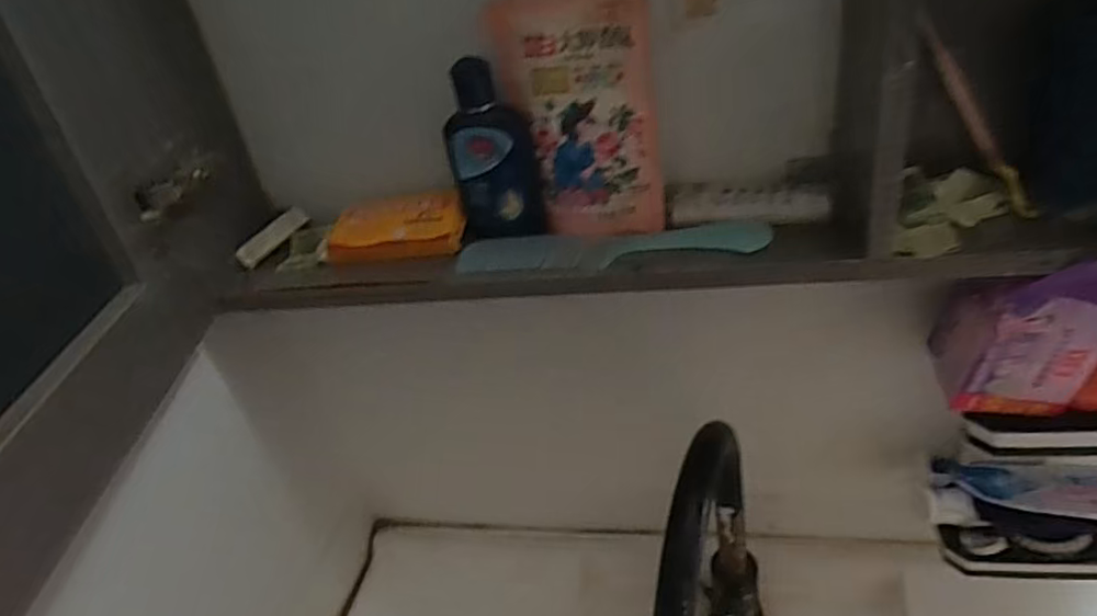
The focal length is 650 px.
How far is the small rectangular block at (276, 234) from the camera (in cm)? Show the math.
Edge pixels: (239, 263), (304, 210)
Actual size ≈ 6.7 cm
Size in the image = √((304 − 239)² + (263 − 210)²) = 84 px
Depth = focal length × actual size / size in the image = 650 × 6.7 / 84 = 51.8 cm
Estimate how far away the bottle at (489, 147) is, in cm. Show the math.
Edge pixels: (465, 55), (511, 237)
Actual size ≈ 13.1 cm
Size in the image = √((511 − 465)² + (237 − 55)²) = 188 px
Depth = focal length × actual size / size in the image = 650 × 13.1 / 188 = 45.3 cm
